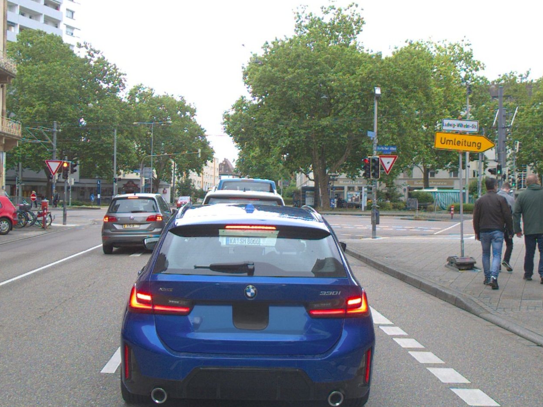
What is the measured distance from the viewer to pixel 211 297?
4.28 meters

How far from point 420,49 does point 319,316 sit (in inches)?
2896

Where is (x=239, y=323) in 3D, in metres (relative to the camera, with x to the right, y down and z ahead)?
(-0.20, 0.70, 4.29)

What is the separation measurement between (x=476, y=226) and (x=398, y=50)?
203ft

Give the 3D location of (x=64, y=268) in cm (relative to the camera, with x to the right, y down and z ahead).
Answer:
(-447, 134, 1500)

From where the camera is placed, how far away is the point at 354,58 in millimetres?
70638

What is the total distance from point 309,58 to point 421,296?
60.6m

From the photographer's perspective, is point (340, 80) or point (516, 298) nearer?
point (516, 298)

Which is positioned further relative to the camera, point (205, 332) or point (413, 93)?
point (413, 93)

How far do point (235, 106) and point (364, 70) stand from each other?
14243 mm

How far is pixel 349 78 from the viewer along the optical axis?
2633 inches

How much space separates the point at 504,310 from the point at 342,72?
6124 cm

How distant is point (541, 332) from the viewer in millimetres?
8312

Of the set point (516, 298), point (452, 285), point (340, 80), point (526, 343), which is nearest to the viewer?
point (526, 343)

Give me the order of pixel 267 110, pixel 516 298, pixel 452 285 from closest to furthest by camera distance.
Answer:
pixel 516 298
pixel 452 285
pixel 267 110

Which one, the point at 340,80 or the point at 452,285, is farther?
the point at 340,80

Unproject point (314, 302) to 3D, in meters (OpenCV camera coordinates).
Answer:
(0.27, 0.58, 4.32)

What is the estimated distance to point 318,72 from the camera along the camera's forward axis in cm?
6984

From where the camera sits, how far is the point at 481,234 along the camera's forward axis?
11.8 m

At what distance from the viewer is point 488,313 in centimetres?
971

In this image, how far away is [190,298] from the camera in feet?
14.0

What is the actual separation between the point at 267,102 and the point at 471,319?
6744 centimetres

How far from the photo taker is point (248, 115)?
72.0 meters
